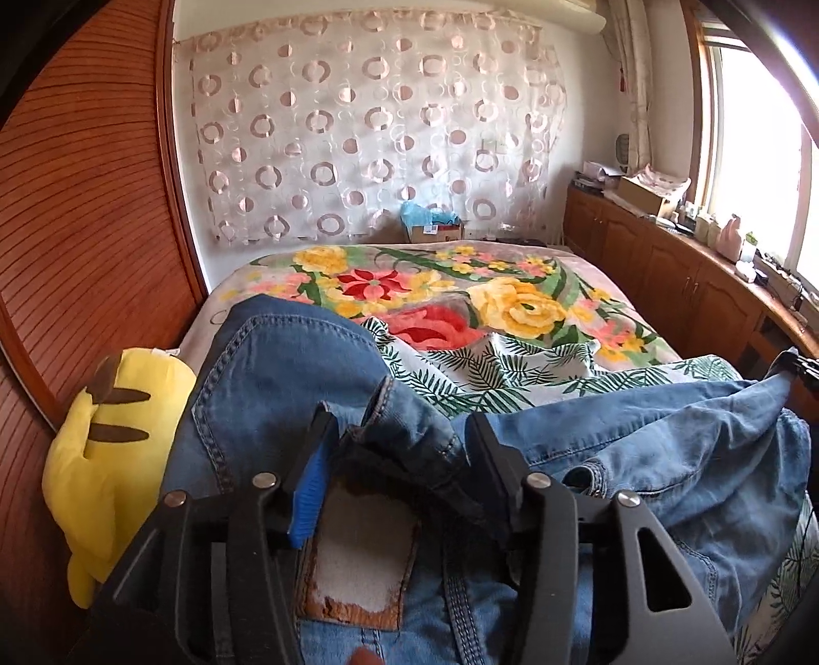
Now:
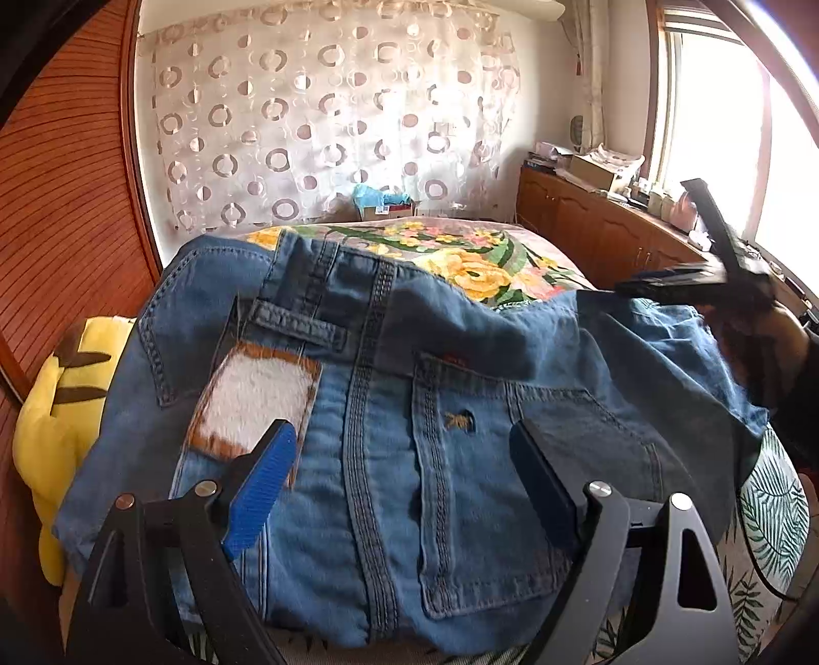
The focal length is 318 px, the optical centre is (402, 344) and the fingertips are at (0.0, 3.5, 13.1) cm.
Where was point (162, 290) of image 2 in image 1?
[218, 370]
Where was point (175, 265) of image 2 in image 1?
[230, 334]
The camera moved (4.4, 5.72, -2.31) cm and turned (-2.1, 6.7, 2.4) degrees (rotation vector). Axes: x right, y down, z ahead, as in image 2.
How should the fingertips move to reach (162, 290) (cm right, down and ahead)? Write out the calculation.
Same point in image 1: (218, 370)
Lens distortion: too large to triangulate
Depth ≈ 18.8 cm
Right of the camera ≈ -18.3 cm
Down from the camera ≈ -4.1 cm
Offset = (right, down, depth) - fingertips = (-18.3, -4.1, 18.8) - (0.0, 3.5, 13.1) = (-18.3, -7.6, 5.7) cm
Would the fingertips close on that exact spot? no
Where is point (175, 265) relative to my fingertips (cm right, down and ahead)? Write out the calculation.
Same point in image 1: (230, 334)
Lens distortion: too large to triangulate
Depth ≈ 20.5 cm
Right of the camera ≈ -18.6 cm
Down from the camera ≈ -6.5 cm
Offset = (right, down, depth) - fingertips = (-18.6, -6.5, 20.5) - (0.0, 3.5, 13.1) = (-18.6, -10.0, 7.4) cm
Would the fingertips close on that exact spot? no
